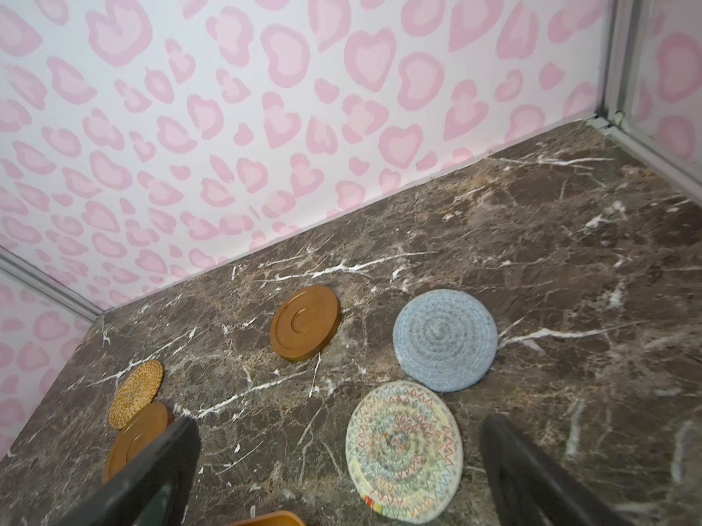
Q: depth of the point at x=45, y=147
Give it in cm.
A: Approx. 49.6 cm
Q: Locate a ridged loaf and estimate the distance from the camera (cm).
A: I don't see the ridged loaf anywhere in the frame.
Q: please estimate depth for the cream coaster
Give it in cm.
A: Approx. 26.7 cm
